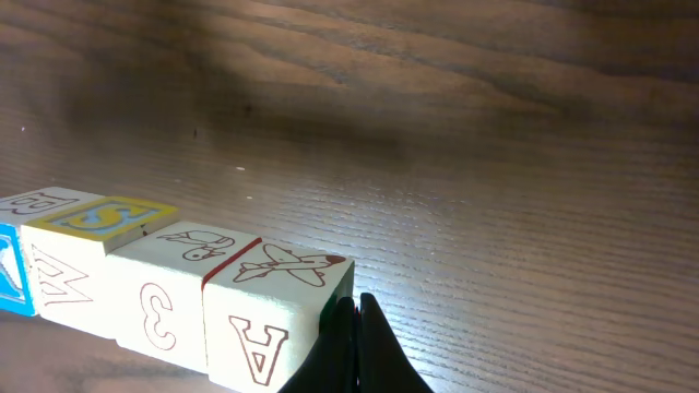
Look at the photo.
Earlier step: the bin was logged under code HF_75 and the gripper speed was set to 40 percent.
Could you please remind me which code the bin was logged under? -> The bin was logged under code HF_75.
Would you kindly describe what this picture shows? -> A row of toy blocks with letters and pictures sits on a dark wood-grain surface, with dark pointed gripper tips at the bottom edge.
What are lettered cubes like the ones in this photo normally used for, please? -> Playing, stacking and learning letters.
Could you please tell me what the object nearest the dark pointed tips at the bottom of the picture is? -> It is a white toy block with a letter A on one side and an airplane on top.
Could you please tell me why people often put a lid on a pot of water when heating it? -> A lid keeps the heat in, so the water boils sooner.
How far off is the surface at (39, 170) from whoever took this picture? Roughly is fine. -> Approximately 24 cm
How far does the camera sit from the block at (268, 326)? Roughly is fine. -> Approximately 8 cm
